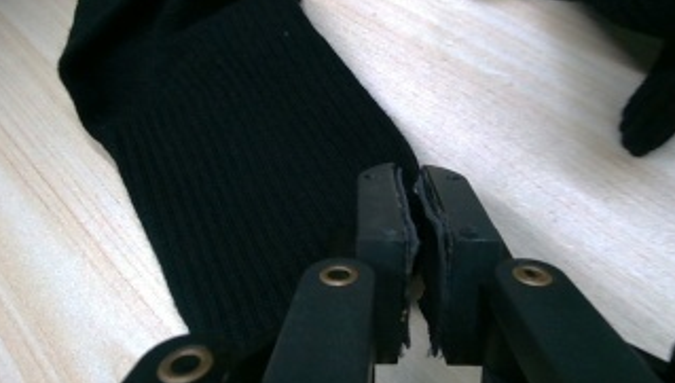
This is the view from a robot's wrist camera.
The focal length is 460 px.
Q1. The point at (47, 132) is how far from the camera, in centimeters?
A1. Looks like 16.1 centimeters.

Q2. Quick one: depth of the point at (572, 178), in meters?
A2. Estimated at 0.112 meters.

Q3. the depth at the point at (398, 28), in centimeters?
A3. Depth: 14.2 centimeters.

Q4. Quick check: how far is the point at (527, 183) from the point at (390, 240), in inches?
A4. Somewhere around 2.4 inches.

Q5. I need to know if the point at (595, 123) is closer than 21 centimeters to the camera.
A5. Yes

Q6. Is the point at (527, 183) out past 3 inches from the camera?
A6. Yes

